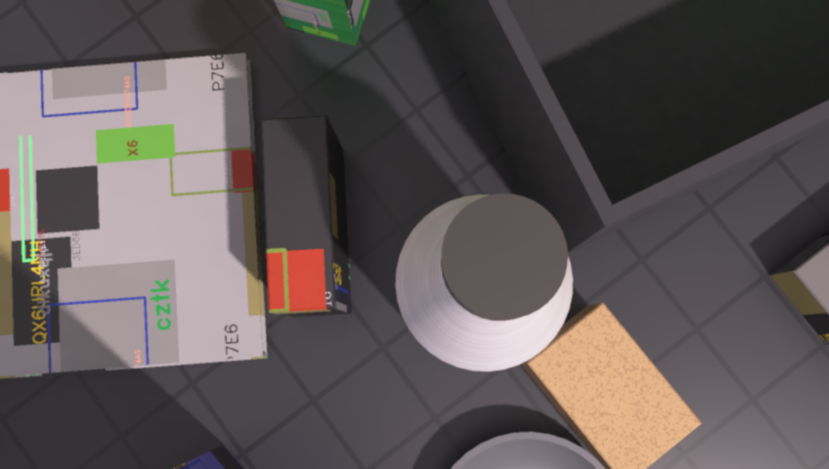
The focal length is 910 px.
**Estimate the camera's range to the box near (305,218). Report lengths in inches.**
Roughly 14.9 inches from the viewpoint.

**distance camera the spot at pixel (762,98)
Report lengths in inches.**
The camera is 17.7 inches from the spot at pixel (762,98).

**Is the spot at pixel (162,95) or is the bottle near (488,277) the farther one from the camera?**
I'd go with the spot at pixel (162,95).

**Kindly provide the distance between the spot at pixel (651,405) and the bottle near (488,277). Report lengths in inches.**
The distance is about 8.2 inches.

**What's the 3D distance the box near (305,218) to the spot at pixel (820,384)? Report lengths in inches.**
They're about 10.2 inches apart.

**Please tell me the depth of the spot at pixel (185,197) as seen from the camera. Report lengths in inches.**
I'd estimate 17.4 inches.

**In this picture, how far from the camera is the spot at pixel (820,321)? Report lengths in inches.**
Around 16.7 inches.

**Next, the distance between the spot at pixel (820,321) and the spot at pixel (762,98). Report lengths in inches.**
About 4.4 inches, straight-line.

